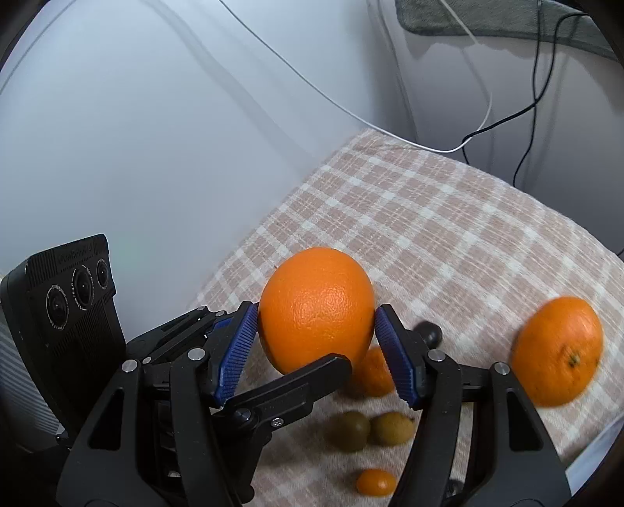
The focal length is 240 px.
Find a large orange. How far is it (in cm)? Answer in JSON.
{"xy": [317, 303], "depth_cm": 9.8}
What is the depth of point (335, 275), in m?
0.11
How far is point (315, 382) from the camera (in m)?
0.08
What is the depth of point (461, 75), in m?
0.23
